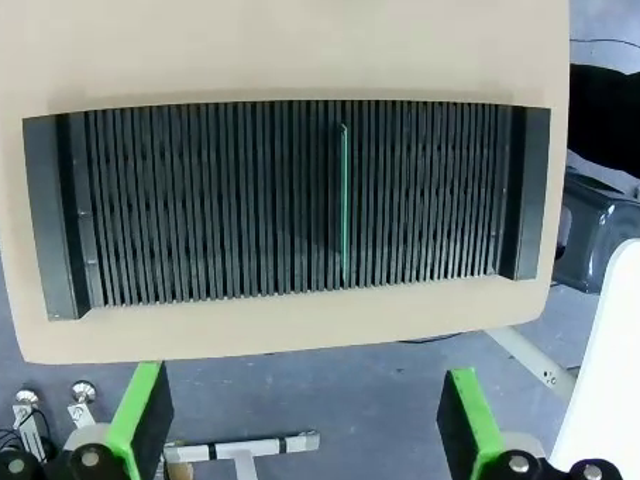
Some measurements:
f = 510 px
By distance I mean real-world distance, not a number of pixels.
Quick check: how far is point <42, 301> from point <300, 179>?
27.6 cm
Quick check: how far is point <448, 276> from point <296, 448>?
128.5 cm
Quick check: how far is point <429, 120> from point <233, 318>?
26.9 cm
